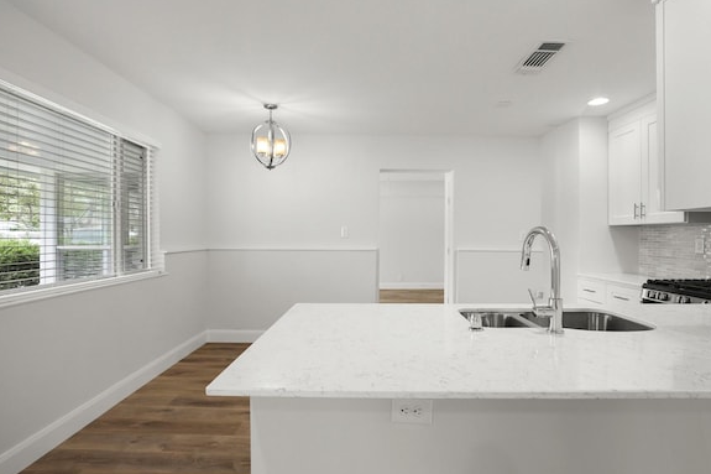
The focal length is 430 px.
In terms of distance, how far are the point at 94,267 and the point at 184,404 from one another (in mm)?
1151

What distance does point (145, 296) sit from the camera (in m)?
3.56

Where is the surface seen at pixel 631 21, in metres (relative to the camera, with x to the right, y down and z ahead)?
(1.47, -1.15, 2.25)

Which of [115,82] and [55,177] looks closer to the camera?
[55,177]

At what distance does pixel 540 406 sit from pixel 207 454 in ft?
6.37

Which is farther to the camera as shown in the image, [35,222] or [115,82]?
[115,82]

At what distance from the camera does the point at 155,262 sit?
3828mm

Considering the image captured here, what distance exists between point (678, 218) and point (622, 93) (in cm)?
108

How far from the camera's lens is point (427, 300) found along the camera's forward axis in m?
7.45

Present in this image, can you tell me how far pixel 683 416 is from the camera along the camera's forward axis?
1189mm

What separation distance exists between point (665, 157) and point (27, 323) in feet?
10.4

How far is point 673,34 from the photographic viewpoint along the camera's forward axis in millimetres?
1736

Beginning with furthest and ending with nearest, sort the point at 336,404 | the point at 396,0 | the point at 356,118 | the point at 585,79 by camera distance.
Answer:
the point at 356,118 > the point at 585,79 > the point at 396,0 > the point at 336,404

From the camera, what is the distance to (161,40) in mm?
2609

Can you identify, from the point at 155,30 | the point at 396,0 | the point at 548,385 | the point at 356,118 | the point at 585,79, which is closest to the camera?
the point at 548,385

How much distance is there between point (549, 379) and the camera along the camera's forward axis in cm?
105

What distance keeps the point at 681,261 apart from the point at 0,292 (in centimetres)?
480

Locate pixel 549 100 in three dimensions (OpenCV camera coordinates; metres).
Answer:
(1.66, -1.16, 3.63)

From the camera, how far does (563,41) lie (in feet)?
8.21

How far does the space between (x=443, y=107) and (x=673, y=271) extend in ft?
8.18

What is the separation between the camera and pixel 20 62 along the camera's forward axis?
231cm

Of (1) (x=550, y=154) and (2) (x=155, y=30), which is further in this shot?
(1) (x=550, y=154)

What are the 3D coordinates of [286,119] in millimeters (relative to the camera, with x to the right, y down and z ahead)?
(-693, -1181, 4371)
